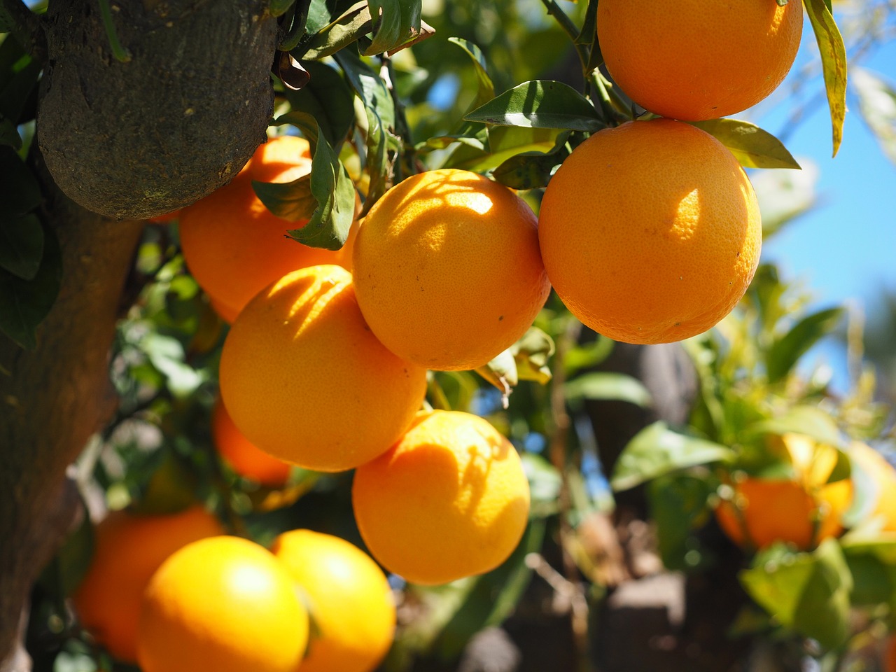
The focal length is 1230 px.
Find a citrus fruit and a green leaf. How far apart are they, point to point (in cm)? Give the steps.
Citrus fruit: pixel (649, 232), depth ≈ 42.3 cm
Green leaf: pixel (540, 108), depth ≈ 45.5 cm
Gap across the image ≈ 6.0 cm
Depth gap = 45.5 − 42.3 = 3.2 cm
Straight-line distance = √(gap across the image² + depth gap²) = √(6.0² + 3.2²) = 6.8 cm
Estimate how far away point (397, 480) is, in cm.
52.9
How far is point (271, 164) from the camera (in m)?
0.535
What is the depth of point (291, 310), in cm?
48.7
